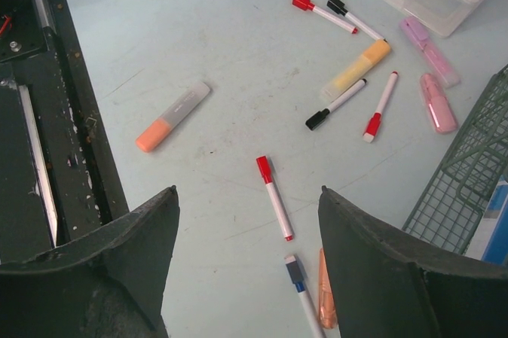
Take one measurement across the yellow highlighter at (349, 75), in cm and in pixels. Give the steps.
Physical size ≈ 11.8 cm
Edge pixels: (324, 98), (387, 42)
Size in pixels = √((387 − 324)² + (98 − 42)²) = 84 px
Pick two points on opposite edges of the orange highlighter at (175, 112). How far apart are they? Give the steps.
Physical size ≈ 11.8 cm
Edge pixels: (140, 148), (204, 84)
Size in pixels = √((204 − 140)² + (148 − 84)²) = 91 px
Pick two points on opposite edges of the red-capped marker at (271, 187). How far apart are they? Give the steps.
Physical size ≈ 10.5 cm
Edge pixels: (261, 156), (289, 241)
Size in pixels = √((289 − 261)² + (241 − 156)²) = 89 px
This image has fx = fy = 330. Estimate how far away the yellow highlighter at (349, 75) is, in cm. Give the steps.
Distance = focal length × physical size ÷ size in pixels = 330 × 11.8 ÷ 84 = 46.4 cm
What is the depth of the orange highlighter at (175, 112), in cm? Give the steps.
Distance = focal length × physical size ÷ size in pixels = 330 × 11.8 ÷ 91 = 42.8 cm
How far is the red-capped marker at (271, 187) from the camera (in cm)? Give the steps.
Distance = focal length × physical size ÷ size in pixels = 330 × 10.5 ÷ 89 = 38.9 cm
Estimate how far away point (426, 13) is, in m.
0.454
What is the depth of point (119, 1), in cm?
48.8
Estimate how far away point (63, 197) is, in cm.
39.4
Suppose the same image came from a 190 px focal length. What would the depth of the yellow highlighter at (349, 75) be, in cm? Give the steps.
Distance = focal length × physical size ÷ size in pixels = 190 × 11.8 ÷ 84 = 26.7 cm
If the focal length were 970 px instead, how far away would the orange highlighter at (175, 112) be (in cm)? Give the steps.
Distance = focal length × physical size ÷ size in pixels = 970 × 11.8 ÷ 91 = 125.8 cm
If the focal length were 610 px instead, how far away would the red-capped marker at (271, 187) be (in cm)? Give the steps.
Distance = focal length × physical size ÷ size in pixels = 610 × 10.5 ÷ 89 = 72.0 cm
